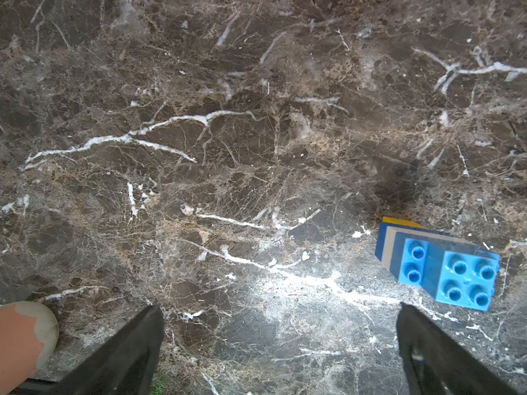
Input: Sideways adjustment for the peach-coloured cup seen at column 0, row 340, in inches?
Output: left 11.9
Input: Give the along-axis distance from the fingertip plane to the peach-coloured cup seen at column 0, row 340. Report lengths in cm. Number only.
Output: 9.4
